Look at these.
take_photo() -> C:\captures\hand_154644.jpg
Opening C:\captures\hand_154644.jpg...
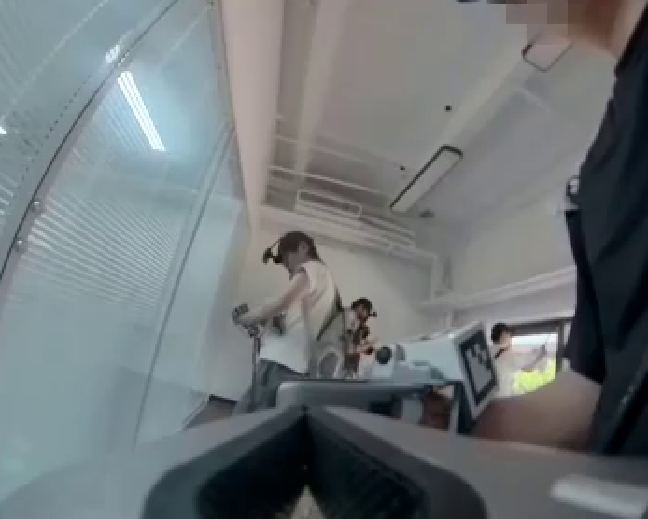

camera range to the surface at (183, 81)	1.05 meters.
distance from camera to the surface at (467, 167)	3.24 meters.
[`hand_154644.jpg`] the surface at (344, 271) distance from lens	4.34 meters.
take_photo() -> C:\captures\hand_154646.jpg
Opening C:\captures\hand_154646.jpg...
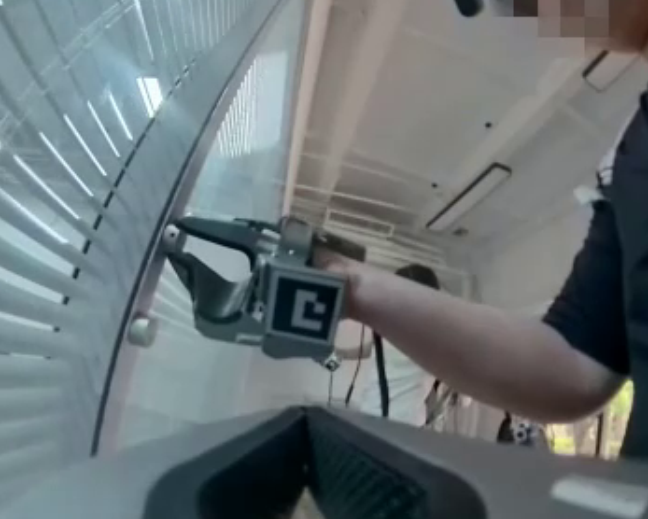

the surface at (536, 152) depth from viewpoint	2.61 meters.
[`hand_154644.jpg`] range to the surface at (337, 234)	4.25 meters.
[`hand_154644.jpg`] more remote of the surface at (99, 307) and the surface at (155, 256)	The surface at (155, 256).
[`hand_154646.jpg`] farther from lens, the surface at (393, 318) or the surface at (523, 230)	The surface at (523, 230).
